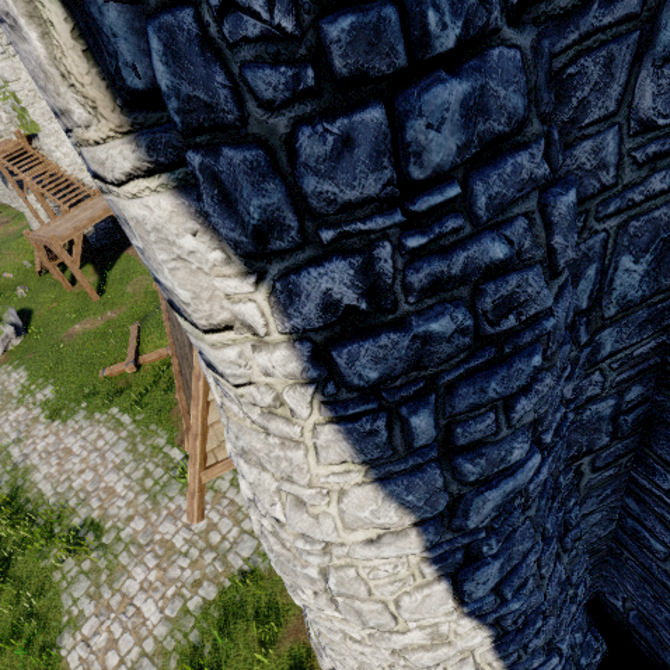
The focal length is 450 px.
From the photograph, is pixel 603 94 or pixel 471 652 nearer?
pixel 603 94

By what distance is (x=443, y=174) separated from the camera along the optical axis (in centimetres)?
194

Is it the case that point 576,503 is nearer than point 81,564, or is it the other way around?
point 576,503

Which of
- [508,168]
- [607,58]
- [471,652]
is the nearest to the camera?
[508,168]

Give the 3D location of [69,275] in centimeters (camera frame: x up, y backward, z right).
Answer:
(310, -2255, -1398)

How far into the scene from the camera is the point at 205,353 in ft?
8.33

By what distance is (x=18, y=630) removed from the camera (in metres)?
8.35

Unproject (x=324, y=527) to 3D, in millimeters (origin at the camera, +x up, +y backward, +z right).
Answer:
(-1314, -2990, -80)

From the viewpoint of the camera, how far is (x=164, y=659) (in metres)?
7.62

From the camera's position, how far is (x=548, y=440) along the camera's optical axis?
3.40m

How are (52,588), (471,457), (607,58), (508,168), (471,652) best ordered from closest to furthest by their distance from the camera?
1. (508,168)
2. (607,58)
3. (471,457)
4. (471,652)
5. (52,588)

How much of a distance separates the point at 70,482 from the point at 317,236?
12.9 m

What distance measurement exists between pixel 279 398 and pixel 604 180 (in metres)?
2.19

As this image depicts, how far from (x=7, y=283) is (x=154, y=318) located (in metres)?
15.0

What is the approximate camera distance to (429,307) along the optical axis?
2261mm

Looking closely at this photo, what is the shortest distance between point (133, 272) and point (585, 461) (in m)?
20.5

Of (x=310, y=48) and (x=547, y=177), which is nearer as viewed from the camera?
(x=310, y=48)

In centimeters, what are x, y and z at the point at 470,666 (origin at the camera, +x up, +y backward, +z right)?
(-318, -426, 128)

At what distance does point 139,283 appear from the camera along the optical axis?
19.8 m

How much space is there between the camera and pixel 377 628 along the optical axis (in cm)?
358

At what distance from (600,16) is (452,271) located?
4.18 feet

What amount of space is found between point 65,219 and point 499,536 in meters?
22.3

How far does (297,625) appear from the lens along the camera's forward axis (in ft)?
24.9
